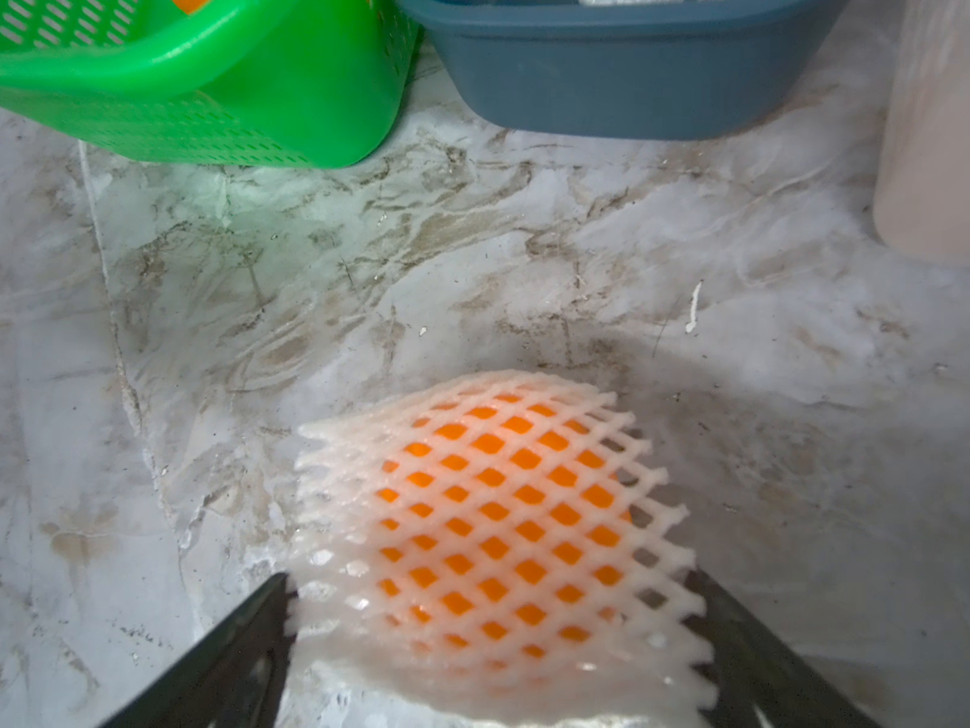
left shift needed to align gripper with the dark blue bin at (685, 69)?
No

left shift needed to align gripper with the green basket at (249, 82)?
Yes

Depth estimate for the dark blue bin, please. (Unit: mm) No need to be exact. Digits only.
124

From the end effector's own viewpoint, up or down to point at the green basket?
up

Estimate how much forward motion is left before the fingertips draw level with the green basket. (Unit: mm) No need to be exact. Digits only.
101

